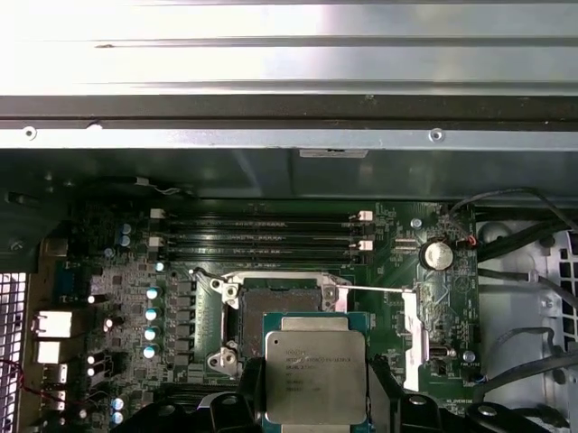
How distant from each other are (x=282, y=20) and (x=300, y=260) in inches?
8.17

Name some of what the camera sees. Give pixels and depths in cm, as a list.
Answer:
- cpu (317, 375): 14.4 cm
- open socket (273, 297): 25.7 cm

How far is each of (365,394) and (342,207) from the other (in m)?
0.145

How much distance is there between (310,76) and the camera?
30.1 centimetres

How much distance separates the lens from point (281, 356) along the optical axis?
14.6cm

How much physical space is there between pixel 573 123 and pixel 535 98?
1.5cm

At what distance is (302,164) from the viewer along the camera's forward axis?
7.05 inches

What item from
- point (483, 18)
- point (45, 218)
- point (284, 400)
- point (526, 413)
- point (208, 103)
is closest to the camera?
point (208, 103)

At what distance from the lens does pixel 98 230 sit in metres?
0.269

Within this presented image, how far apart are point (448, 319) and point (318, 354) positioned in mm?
150

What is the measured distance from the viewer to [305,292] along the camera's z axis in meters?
0.256

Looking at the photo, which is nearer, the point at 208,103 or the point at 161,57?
the point at 208,103

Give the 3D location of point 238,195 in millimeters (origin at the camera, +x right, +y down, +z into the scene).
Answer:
(-35, -19, 256)

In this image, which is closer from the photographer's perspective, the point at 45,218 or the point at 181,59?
the point at 45,218

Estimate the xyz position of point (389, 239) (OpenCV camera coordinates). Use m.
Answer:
(0.074, 0.013, 0.262)

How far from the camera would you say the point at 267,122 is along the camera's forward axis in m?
0.120

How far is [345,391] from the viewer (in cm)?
14.3

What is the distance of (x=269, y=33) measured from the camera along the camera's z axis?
0.306 meters
